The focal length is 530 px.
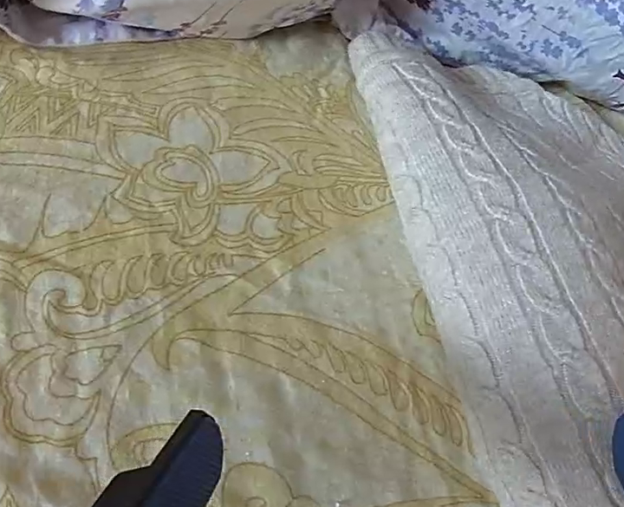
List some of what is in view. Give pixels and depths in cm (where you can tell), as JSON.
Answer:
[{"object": "cream cable-knit sweater", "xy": [561, 274]}, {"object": "yellow patterned bedspread", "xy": [32, 248], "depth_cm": 15.3}]

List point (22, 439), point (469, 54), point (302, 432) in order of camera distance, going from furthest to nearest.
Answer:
point (469, 54)
point (302, 432)
point (22, 439)

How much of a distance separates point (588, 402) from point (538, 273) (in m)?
0.052

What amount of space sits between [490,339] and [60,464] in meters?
0.143

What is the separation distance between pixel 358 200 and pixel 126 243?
3.60 inches

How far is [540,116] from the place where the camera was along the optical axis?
25.7 cm

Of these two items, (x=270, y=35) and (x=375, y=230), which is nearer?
(x=375, y=230)

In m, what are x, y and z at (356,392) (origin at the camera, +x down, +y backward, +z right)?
(0.044, -0.167, 0.014)

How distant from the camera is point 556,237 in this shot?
0.191m

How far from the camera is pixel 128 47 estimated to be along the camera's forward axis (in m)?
0.210

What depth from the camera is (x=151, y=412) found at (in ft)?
0.462

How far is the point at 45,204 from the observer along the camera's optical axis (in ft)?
0.533

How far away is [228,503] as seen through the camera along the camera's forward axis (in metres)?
0.135

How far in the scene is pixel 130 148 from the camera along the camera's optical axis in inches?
7.29

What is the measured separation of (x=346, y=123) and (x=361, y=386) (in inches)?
4.63

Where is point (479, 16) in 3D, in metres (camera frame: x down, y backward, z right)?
(-0.130, -0.257, 0.085)

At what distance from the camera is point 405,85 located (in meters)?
0.232

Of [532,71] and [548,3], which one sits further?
[532,71]
